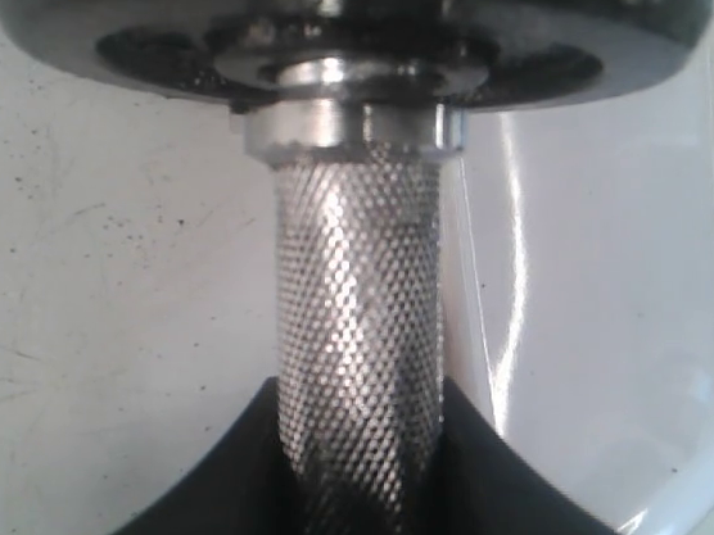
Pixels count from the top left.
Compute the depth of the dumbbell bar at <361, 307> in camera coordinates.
Somewhere near 0.082 meters.
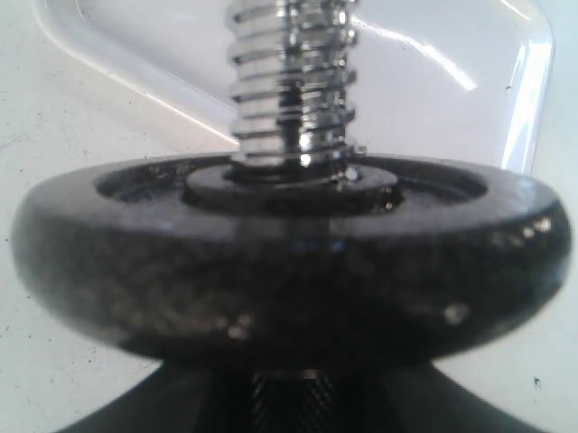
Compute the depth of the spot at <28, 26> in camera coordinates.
Somewhere near 0.193 meters.
